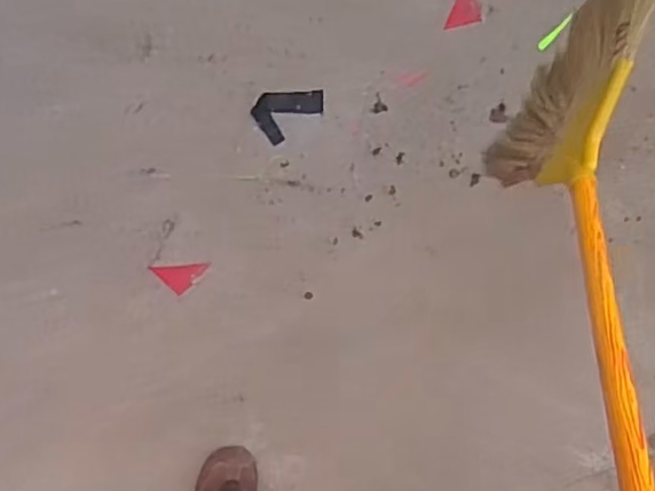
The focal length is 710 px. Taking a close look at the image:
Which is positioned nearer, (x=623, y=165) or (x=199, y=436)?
(x=199, y=436)

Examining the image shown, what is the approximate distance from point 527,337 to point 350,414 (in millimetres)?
321

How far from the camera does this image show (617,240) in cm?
126.1

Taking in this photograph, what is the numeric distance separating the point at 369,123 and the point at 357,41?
15.1cm

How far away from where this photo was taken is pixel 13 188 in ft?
3.94

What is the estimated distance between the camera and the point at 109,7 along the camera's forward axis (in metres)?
1.26

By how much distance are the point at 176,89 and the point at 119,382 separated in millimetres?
498

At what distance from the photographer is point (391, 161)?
4.125ft

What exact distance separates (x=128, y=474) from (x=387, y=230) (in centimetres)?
58.7

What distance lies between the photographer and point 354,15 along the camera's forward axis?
1307 mm

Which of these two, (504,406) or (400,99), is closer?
(504,406)

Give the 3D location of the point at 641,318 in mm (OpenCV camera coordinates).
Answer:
(559, 131, 1238)

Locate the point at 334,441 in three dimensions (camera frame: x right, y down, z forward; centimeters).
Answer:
(1.3, 32.8, 116.6)

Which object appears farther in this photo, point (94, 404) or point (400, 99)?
point (400, 99)

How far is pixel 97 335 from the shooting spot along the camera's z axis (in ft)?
3.84

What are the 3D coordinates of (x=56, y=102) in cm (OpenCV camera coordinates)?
(-44.4, -23.2, 121.9)

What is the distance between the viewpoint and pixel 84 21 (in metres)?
1.25

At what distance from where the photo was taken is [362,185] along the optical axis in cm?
124.6

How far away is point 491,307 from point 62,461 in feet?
2.44

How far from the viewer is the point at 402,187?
1249 millimetres

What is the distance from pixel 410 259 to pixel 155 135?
1.558 ft
